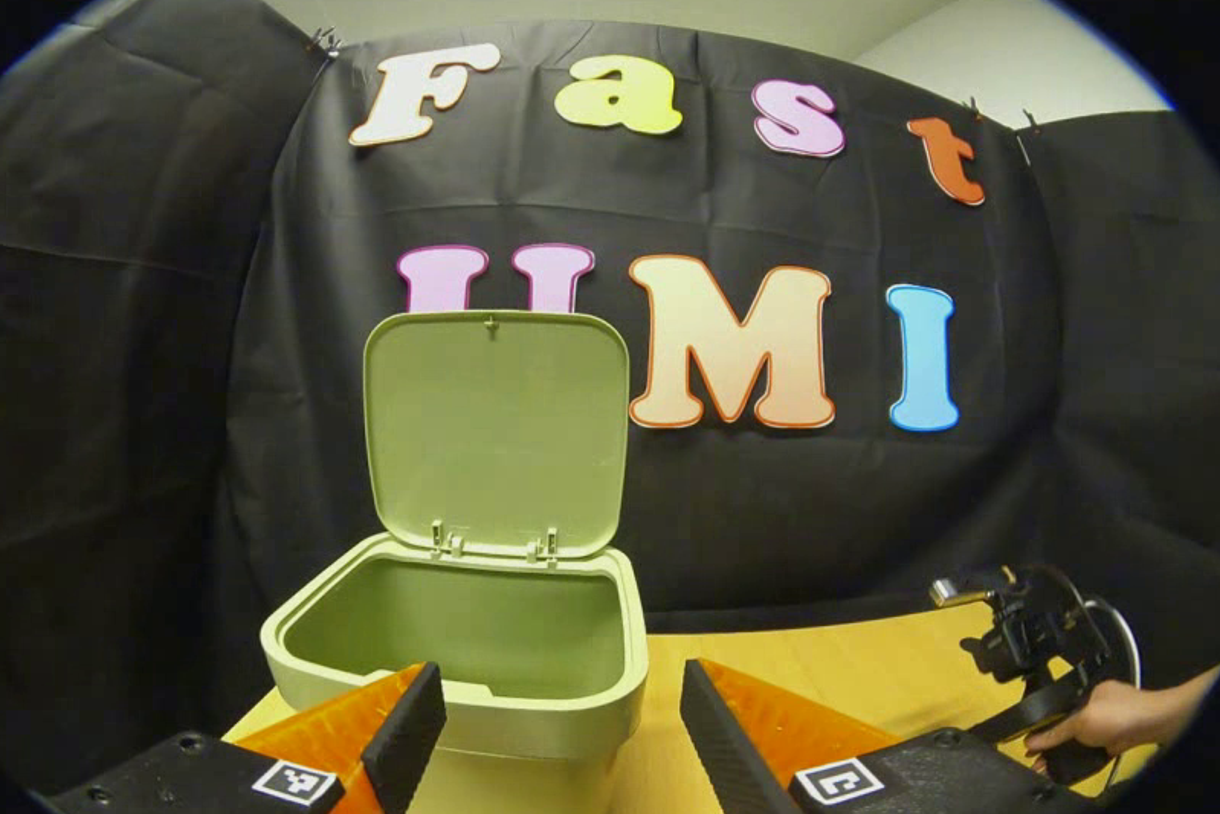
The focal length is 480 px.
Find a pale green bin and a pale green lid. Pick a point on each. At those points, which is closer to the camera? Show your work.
Pale green bin: pixel (483, 591), depth ≈ 34.8 cm
Pale green lid: pixel (497, 385), depth ≈ 31.4 cm
Comparison: 31.4 < 34.8
Closer to the camera: pale green lid
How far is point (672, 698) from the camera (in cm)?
49.3
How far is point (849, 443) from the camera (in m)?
0.687
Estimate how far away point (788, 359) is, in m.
0.677
